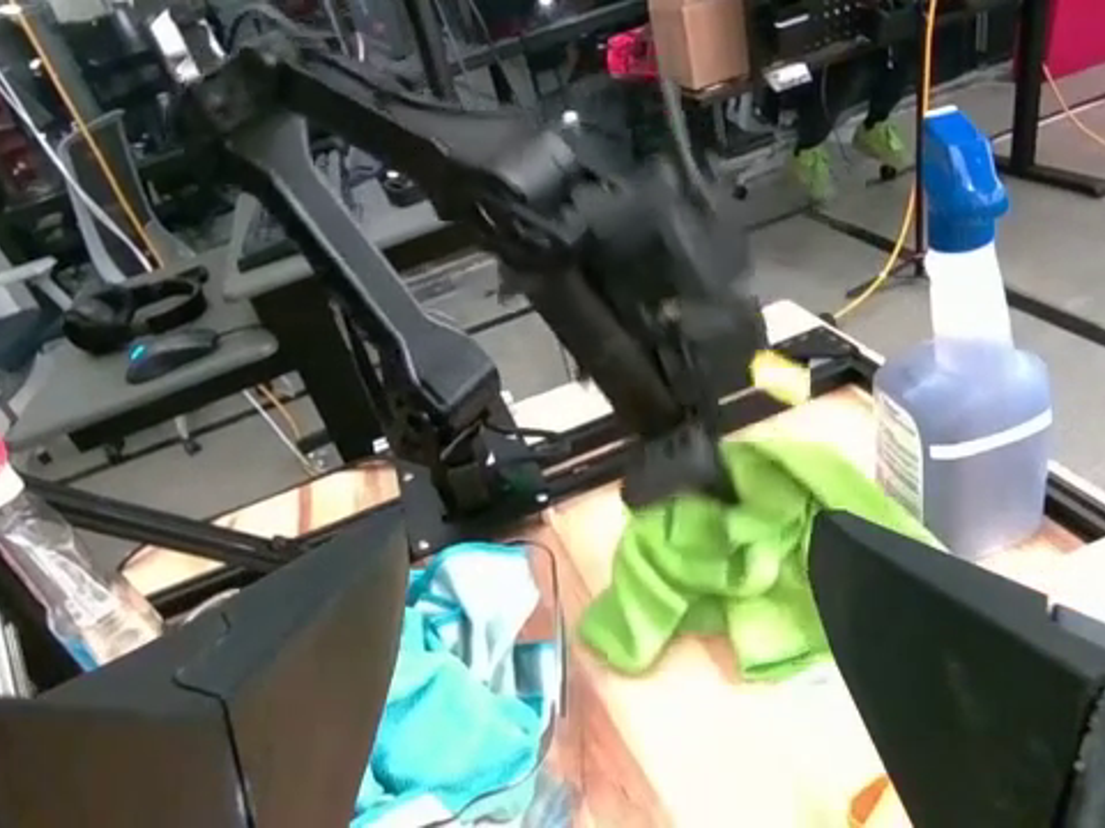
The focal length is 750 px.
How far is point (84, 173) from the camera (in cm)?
247.6
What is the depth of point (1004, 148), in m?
2.984
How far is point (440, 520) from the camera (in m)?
0.647
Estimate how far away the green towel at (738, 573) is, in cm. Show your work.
Physical span ≈ 20.9 cm
Edges: (637, 672), (850, 465)
Span in pixels = √((850 - 637)² + (672 - 465)²) = 297 px
Depth = focal length × physical span / span in pixels = 750 × 20.9 / 297 = 52.8 cm
